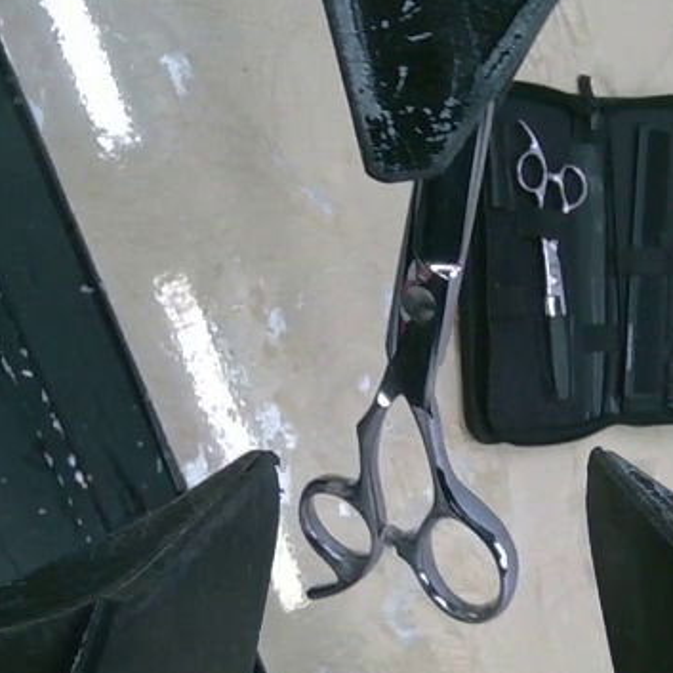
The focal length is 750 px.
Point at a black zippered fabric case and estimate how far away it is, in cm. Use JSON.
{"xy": [637, 355], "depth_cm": 50.5}
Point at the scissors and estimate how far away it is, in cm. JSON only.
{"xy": [429, 265], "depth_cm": 13.3}
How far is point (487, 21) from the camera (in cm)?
10.0
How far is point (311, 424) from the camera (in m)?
0.402
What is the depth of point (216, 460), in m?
0.376
